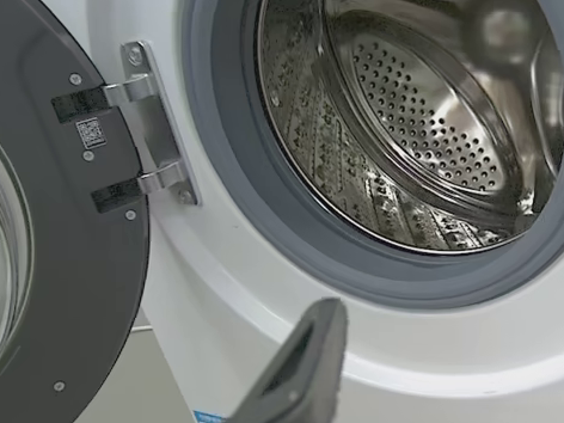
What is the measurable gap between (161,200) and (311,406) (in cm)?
52.4

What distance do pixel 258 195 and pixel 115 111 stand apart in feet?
0.41

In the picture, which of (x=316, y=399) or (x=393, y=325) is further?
(x=393, y=325)

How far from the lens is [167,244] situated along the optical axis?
24.31 inches

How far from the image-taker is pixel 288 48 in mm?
816

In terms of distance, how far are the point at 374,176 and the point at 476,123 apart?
157 millimetres

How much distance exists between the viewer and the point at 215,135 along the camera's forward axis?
1.794 feet

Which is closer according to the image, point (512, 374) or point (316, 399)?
point (316, 399)

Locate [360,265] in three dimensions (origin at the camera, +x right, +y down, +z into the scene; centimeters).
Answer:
(6.7, 4.8, 53.3)

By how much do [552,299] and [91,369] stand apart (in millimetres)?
388

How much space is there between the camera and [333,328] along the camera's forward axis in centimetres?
10.5

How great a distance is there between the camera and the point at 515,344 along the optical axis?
0.46 meters

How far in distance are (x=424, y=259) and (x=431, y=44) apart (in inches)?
15.16

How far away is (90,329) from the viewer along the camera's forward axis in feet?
1.78

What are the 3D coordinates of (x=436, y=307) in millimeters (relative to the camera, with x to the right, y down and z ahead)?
(126, 80, 486)

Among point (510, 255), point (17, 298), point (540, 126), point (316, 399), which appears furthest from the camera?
point (540, 126)

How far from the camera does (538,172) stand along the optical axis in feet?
2.52

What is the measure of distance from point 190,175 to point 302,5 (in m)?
0.35

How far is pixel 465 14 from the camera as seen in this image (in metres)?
0.75

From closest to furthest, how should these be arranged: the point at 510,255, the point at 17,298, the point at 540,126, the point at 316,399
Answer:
1. the point at 316,399
2. the point at 510,255
3. the point at 17,298
4. the point at 540,126

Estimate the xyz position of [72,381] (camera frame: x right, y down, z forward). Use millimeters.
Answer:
(-170, 143, 539)

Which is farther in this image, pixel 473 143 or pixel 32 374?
pixel 473 143

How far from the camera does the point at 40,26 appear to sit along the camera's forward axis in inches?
19.58
